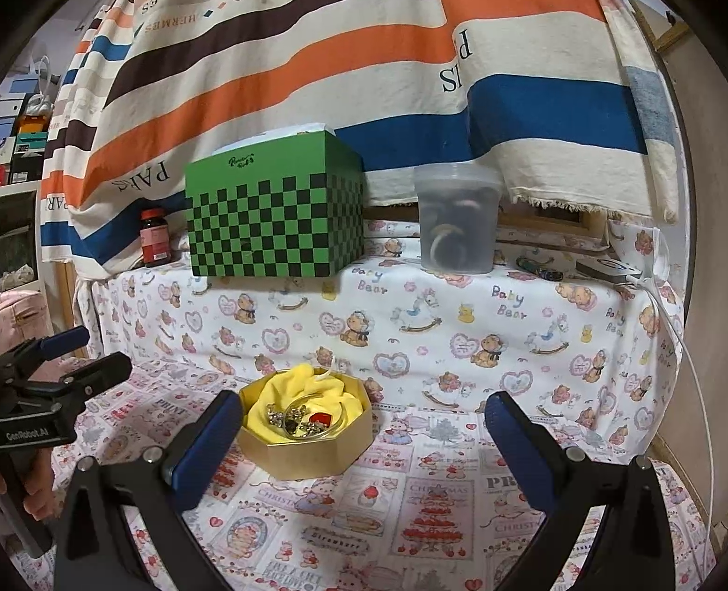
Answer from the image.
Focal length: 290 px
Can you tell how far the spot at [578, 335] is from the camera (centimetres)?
21.8
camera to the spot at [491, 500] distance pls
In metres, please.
0.154
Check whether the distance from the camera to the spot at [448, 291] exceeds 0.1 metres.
Yes
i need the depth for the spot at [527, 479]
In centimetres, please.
6.4
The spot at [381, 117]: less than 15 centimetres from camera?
No
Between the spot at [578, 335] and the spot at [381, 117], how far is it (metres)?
0.322
